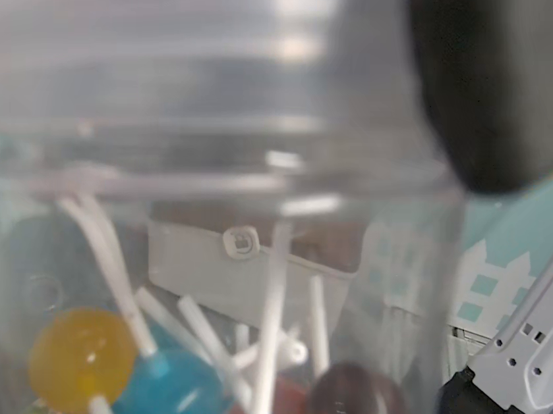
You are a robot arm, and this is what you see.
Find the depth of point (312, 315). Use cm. 6.2
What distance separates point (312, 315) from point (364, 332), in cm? 0.8
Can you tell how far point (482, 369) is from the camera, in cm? 41.1
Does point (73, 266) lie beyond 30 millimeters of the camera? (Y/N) Y
